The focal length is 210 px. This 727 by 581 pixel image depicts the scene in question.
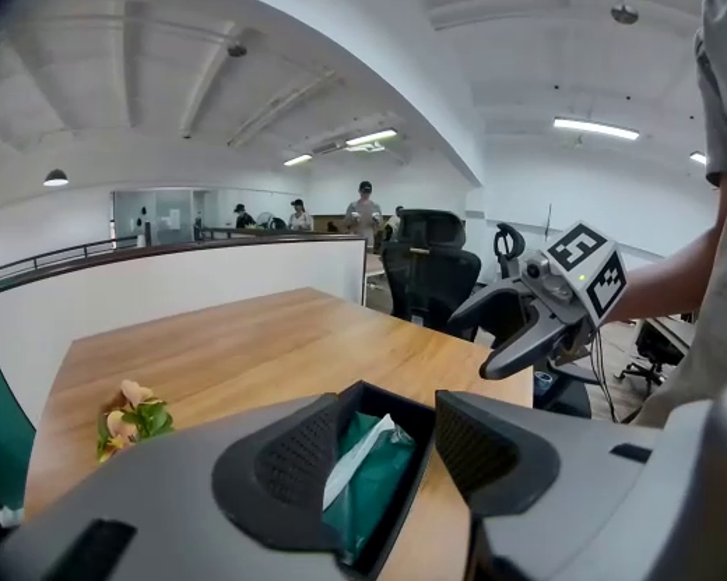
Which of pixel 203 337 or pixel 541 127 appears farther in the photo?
pixel 541 127

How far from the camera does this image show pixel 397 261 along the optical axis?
3.455 feet

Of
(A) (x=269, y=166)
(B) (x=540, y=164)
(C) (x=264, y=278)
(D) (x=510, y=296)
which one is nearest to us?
(D) (x=510, y=296)

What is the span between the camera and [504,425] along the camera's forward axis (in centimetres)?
6.3

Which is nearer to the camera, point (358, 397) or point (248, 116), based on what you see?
point (358, 397)

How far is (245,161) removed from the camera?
4798 millimetres

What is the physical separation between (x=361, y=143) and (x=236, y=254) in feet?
14.301

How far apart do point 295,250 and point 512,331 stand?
3.091 feet

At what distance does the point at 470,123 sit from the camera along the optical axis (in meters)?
2.374

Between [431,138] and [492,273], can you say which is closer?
[431,138]

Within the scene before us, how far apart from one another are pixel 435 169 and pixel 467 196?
94.2cm

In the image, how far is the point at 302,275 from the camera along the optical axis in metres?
1.049

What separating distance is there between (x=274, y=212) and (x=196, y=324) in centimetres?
596.6

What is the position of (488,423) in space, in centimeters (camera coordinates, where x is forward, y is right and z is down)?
(6.8, 4.9, 5.4)

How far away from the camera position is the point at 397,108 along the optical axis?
1476 mm

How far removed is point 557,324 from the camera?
0.507 ft

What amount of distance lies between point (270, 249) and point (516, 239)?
1069mm

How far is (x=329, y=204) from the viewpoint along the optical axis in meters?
5.540

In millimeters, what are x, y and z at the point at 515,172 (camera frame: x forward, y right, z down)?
(2984, 2748, -2196)

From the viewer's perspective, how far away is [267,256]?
88.4 centimetres

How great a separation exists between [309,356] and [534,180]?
447.6 centimetres

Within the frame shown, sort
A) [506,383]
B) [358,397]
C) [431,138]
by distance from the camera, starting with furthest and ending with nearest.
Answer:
[431,138]
[506,383]
[358,397]

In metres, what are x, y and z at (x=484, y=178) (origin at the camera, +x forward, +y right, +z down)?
(3.328, 2.266, -2.163)
